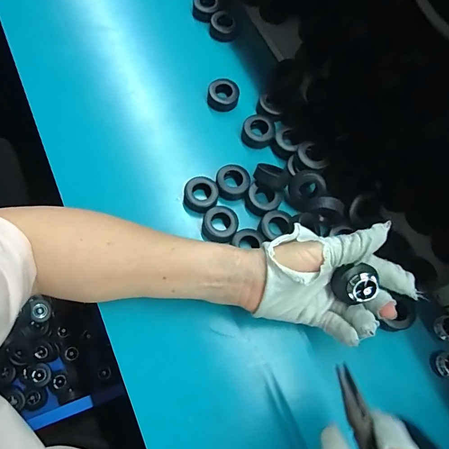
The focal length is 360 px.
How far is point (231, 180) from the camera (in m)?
0.388
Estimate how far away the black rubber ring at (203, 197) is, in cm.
39.5
